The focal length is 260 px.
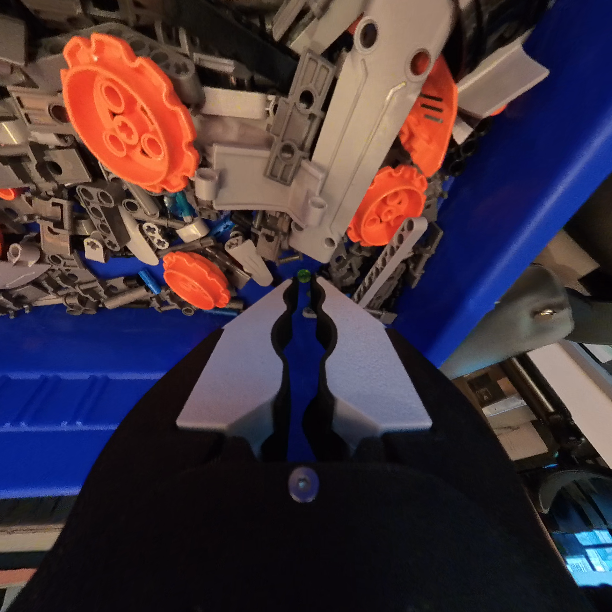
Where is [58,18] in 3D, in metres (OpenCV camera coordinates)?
(-0.068, -0.080, 0.071)

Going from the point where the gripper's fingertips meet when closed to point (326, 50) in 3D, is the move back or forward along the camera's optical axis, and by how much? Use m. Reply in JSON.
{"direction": "back", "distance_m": 0.065}

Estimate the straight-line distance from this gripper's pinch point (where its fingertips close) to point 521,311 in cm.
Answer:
14.6

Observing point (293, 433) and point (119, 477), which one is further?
point (293, 433)

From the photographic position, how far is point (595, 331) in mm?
380

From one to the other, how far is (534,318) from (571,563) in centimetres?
448.4

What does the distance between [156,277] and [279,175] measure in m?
0.104

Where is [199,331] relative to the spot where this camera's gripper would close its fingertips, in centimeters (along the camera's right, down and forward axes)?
(-6.7, 3.2, 1.0)

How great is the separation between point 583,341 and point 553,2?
49.1 centimetres

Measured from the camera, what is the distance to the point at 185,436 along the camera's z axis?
0.201ft

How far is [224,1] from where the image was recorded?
0.072 m

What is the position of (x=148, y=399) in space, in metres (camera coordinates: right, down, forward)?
(-0.043, 0.025, 0.069)

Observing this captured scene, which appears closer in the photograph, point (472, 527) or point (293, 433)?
point (472, 527)

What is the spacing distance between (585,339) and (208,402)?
55.4cm

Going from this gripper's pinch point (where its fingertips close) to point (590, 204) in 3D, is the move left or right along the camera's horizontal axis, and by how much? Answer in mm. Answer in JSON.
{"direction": "right", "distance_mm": 143}

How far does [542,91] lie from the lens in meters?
0.088

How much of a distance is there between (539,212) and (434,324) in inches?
2.69

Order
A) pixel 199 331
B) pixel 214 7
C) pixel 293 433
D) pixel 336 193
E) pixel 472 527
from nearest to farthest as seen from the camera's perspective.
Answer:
pixel 472 527 → pixel 214 7 → pixel 336 193 → pixel 293 433 → pixel 199 331

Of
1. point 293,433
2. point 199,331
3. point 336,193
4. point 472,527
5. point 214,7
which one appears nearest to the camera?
point 472,527

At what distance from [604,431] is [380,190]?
171.8 cm

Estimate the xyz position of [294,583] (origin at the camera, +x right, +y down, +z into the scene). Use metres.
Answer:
(-0.002, 0.041, 0.038)

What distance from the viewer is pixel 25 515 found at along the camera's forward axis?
22.2 cm

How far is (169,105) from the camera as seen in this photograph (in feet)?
0.237

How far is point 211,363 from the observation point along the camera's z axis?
8.1 centimetres

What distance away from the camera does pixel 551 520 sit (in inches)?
82.59

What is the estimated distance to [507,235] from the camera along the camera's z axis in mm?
100

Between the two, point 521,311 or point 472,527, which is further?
point 521,311
